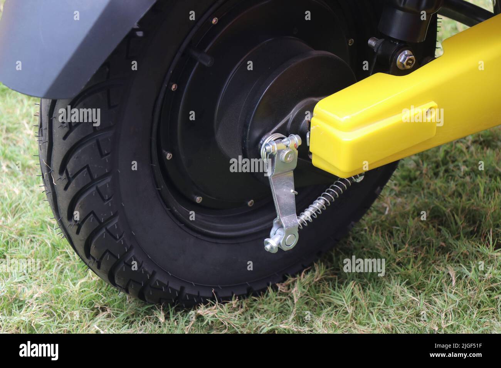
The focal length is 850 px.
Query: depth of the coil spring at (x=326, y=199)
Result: roughly 0.895 m
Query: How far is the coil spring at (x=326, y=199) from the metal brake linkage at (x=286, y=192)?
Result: roughly 0.059 m
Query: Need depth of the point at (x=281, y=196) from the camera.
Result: roughly 0.855 m
